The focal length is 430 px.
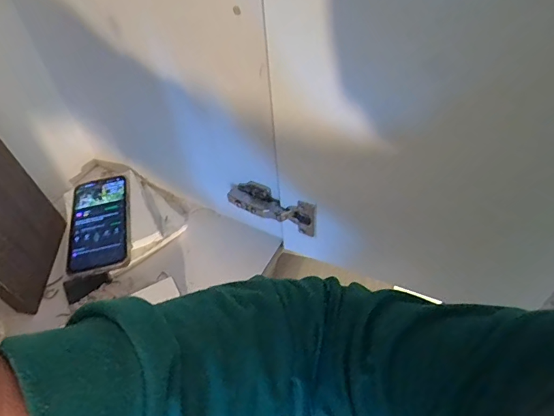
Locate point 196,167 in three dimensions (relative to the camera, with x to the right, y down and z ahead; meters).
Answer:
(-0.112, -0.055, 0.588)

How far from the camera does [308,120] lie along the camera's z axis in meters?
0.41

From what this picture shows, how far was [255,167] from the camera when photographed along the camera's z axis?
51.7 centimetres

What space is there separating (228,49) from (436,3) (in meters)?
0.23

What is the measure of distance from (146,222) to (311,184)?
0.857ft

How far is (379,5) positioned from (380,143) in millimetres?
137

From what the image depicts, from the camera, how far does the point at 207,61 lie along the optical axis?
0.44m

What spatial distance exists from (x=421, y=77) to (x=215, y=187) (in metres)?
0.36

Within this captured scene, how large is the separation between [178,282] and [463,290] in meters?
0.36

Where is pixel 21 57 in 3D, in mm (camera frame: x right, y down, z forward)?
(-336, -198, 560)

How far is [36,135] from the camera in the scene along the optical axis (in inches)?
24.12

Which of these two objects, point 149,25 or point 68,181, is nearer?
point 149,25

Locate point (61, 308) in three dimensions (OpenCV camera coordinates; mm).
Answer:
(-278, 129, 551)

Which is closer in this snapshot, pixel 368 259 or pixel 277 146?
pixel 277 146

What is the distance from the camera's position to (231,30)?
390mm

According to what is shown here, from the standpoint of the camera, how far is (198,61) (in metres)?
0.45

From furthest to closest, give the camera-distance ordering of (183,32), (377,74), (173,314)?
1. (183,32)
2. (377,74)
3. (173,314)

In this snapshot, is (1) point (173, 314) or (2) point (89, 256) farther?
(2) point (89, 256)

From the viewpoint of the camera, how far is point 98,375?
189 mm

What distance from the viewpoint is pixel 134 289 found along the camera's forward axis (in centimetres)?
56.5

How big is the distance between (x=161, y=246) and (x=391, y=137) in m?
0.37

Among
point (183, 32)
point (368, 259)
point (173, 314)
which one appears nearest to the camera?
point (173, 314)

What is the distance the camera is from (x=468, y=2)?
7.38 inches
